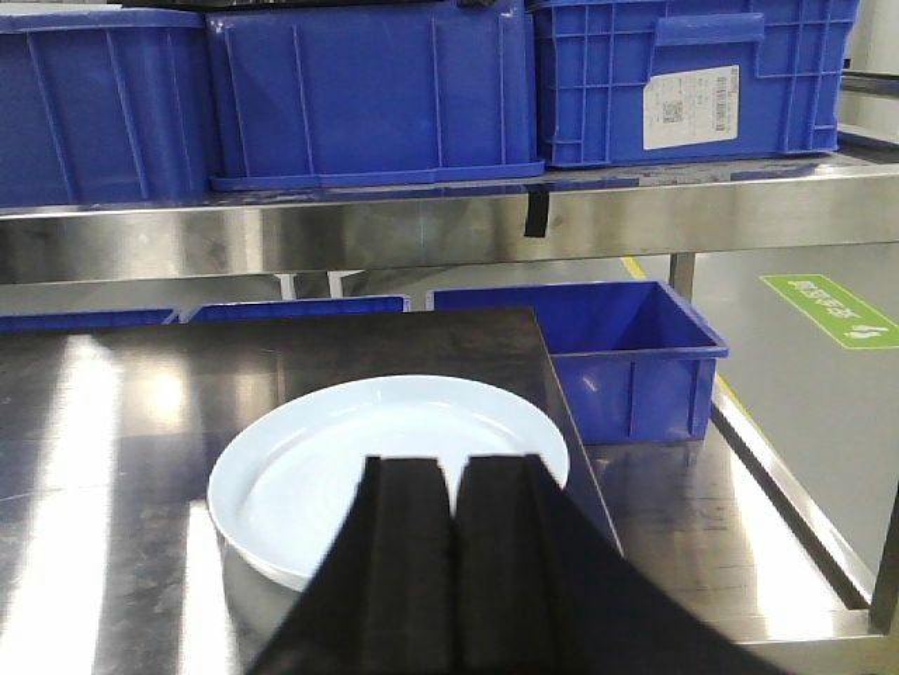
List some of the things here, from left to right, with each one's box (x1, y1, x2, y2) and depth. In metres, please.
- blue plastic bin: [0, 4, 219, 207]; 0.625 m
- metal shelf: [0, 155, 899, 284]; 0.576 m
- white plate: [208, 375, 569, 589]; 0.379 m
- blue plastic bin: [208, 0, 542, 190]; 0.732 m
- blue plastic bin: [428, 281, 728, 444]; 1.149 m
- blue plastic crate: [530, 0, 860, 167]; 0.739 m

